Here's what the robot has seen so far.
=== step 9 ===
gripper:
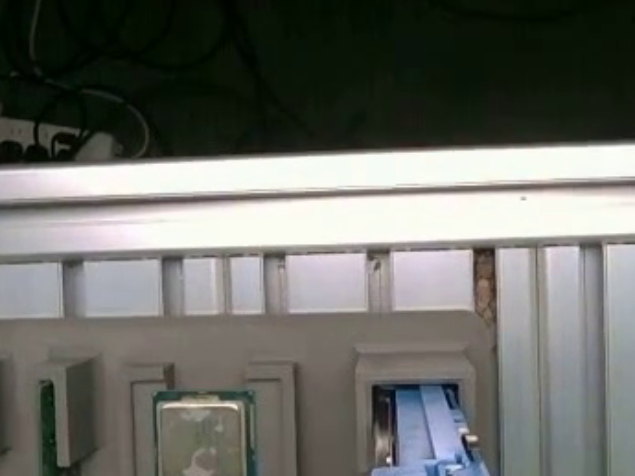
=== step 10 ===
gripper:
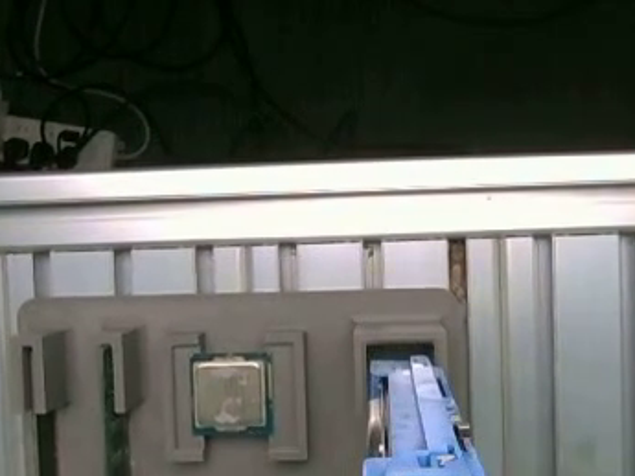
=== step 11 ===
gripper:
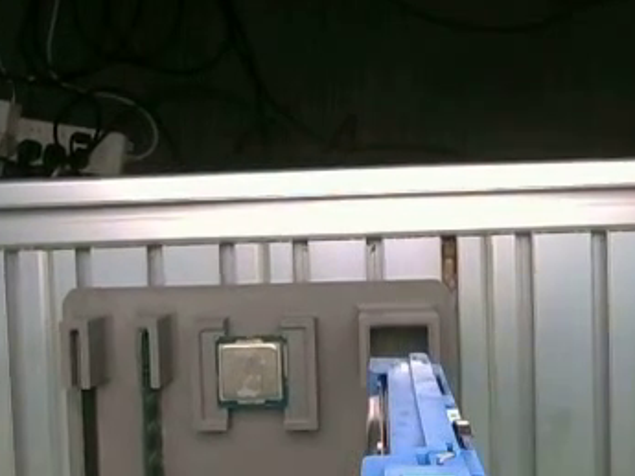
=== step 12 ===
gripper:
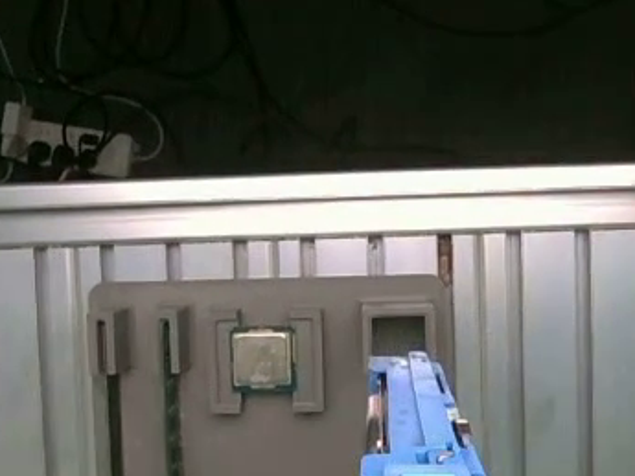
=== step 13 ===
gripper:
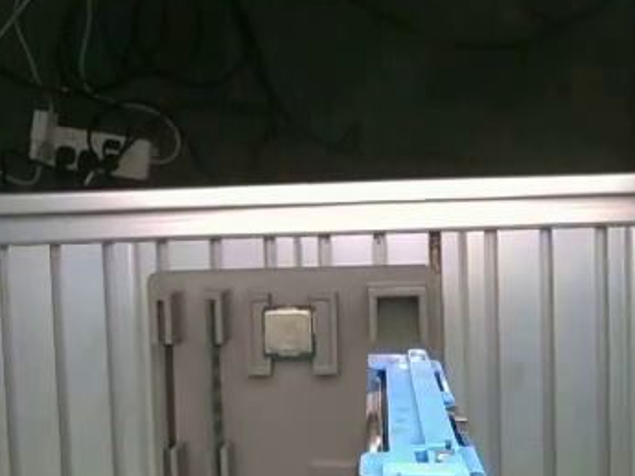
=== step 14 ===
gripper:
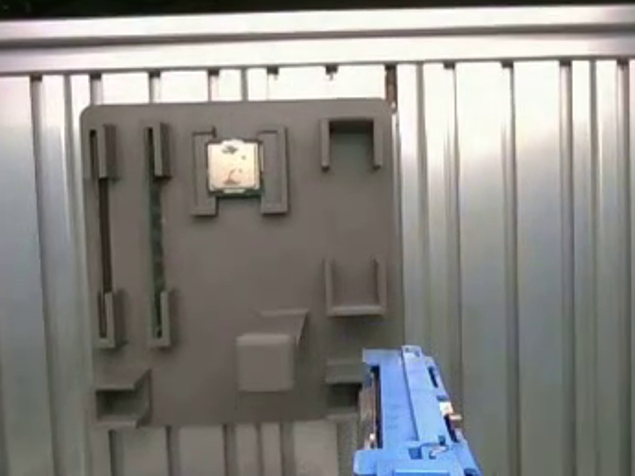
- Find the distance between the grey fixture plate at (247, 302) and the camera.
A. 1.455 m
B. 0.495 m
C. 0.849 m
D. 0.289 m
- B
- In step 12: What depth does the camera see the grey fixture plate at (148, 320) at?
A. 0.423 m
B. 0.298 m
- A
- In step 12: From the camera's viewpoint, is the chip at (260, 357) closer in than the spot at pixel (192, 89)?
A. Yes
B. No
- A
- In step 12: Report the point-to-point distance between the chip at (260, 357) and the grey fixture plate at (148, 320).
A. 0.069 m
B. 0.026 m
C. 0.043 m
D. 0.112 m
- A
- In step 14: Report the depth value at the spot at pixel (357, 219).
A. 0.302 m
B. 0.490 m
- B
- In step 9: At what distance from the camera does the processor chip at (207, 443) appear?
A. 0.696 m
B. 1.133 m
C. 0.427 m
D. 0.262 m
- D
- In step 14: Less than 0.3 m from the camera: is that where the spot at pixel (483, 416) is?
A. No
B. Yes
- A
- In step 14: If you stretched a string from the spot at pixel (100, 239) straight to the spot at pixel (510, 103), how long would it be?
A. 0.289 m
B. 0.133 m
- A
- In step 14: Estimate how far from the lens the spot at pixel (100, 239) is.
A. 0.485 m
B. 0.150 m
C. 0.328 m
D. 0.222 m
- A
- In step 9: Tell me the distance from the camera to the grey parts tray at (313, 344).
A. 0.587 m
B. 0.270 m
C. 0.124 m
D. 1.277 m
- B
